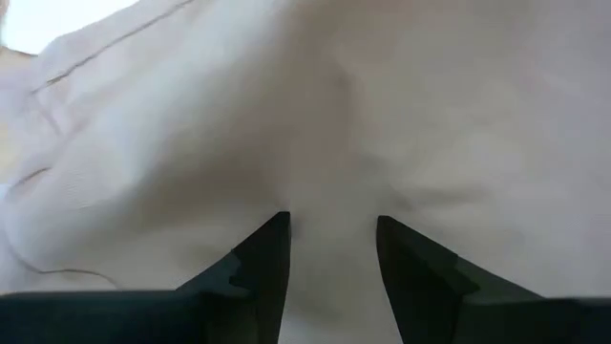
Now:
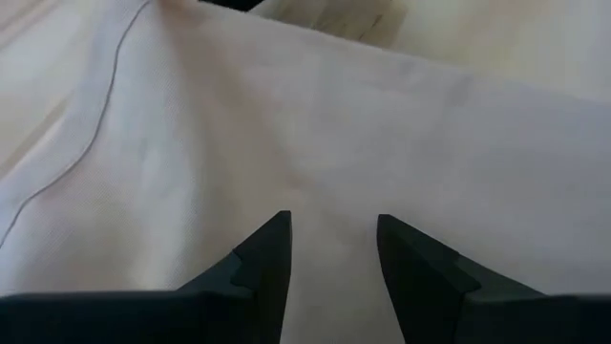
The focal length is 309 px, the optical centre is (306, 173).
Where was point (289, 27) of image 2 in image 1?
out of view
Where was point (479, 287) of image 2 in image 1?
on the gripper
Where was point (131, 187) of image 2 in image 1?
[389, 70]
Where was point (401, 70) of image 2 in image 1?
out of view
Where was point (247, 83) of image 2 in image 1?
out of view
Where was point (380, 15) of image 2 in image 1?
out of view
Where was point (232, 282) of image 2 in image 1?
on the gripper
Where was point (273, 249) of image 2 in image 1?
on the gripper
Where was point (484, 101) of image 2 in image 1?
out of view
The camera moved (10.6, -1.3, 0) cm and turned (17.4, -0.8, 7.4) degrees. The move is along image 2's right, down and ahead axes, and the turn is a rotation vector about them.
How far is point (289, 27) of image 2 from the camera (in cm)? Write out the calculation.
Match in image 1: out of view, so can't triangulate
Depth ≈ 15.4 cm
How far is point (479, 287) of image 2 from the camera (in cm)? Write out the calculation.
Match in image 1: it moves with the camera, so can't triangulate
Depth ≈ 6.0 cm
